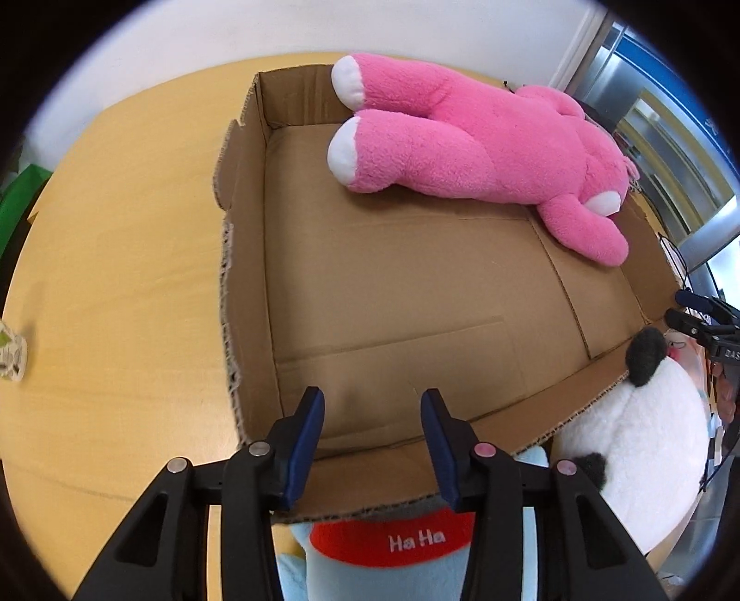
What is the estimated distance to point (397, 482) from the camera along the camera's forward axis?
3.73 inches

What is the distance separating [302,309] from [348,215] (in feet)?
0.292

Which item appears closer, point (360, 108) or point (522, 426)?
point (522, 426)

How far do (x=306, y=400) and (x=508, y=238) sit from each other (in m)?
0.235

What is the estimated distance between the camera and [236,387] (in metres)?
0.092

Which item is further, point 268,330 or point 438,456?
point 268,330

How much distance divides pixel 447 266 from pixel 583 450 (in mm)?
165

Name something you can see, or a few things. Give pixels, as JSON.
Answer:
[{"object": "yellow table", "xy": [115, 277]}, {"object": "blue toy", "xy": [393, 555]}, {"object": "white toy", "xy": [634, 453]}]

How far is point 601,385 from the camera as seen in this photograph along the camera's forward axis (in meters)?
0.131

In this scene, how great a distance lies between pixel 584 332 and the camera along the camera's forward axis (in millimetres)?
219

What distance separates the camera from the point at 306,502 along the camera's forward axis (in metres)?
0.082

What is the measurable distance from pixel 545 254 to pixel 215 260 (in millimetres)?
304

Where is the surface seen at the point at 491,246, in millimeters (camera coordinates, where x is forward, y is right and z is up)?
(233, 108, 66)

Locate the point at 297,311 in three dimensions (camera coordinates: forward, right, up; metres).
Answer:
(0.183, -0.048, 0.005)

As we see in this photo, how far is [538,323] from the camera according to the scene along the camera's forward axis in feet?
0.696

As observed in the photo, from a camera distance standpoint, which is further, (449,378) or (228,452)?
(449,378)

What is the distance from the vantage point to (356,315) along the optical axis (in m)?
0.188

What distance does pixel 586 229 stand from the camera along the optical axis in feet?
0.721
